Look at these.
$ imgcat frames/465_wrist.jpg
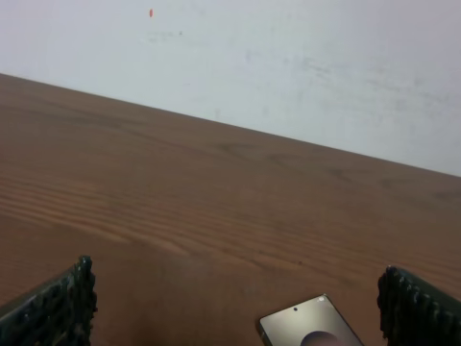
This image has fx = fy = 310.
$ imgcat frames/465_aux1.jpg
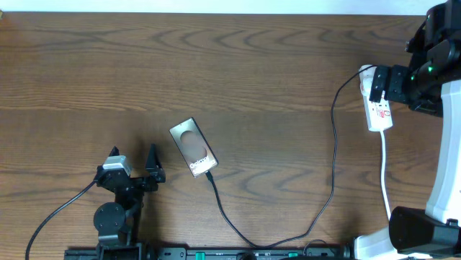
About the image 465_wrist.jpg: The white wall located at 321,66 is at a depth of 549mm.
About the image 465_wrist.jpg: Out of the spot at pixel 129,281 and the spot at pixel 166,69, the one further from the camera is the spot at pixel 166,69.
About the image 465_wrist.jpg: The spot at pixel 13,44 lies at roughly 579mm from the camera.
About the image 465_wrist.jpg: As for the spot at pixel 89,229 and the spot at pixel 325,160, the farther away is the spot at pixel 325,160.
